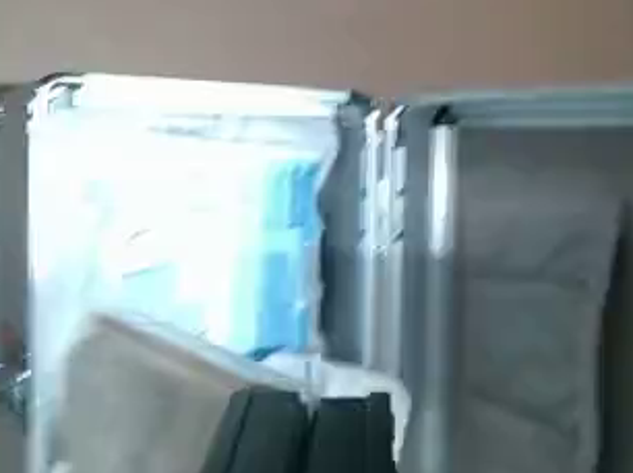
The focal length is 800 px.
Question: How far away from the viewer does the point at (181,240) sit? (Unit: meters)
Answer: 0.368

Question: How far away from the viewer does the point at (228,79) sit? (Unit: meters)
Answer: 0.478

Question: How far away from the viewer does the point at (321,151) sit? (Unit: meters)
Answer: 0.399

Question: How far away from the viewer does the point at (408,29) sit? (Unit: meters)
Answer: 0.540

